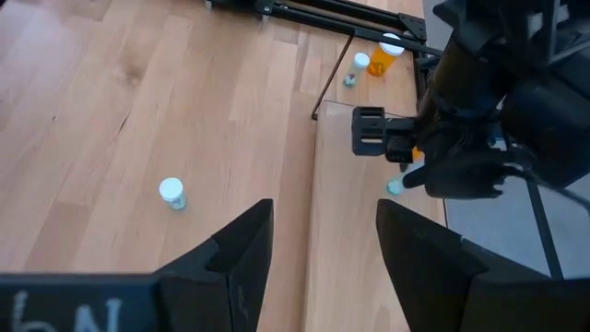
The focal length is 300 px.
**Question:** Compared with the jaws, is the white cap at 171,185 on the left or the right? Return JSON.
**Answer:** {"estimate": "left"}

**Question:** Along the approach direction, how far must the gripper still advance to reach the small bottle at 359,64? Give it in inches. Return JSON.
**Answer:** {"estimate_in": 16.8}

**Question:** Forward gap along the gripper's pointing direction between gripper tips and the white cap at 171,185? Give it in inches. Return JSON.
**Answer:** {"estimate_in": 8.7}

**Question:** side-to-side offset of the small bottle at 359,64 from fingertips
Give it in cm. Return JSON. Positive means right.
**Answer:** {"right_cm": 9.8}

